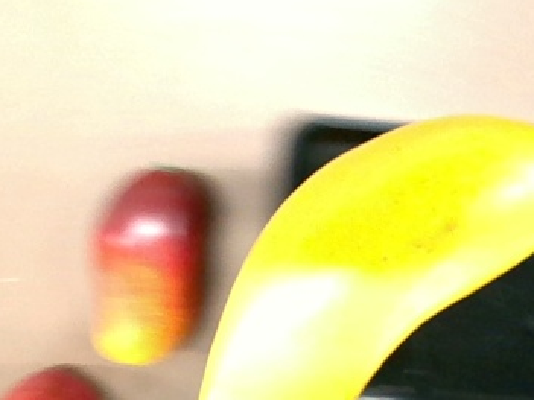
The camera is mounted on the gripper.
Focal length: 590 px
Q1. is the mango more than 12cm across
(A) Yes (B) No
A1. B

Q2. Without touching the camera, which way should the mango be moved sideways so that it's centred horizontally in the frame?
(A) right (B) left
A2. A

Q3. Camera directions only: what left/right, up/down and forward/back move takes the mango at (151,286) to the banana at (306,355)?
(A) left 7.9cm; down 1.3cm; back 20.2cm (B) right 7.9cm; down 1.3cm; back 20.2cm
A3. B

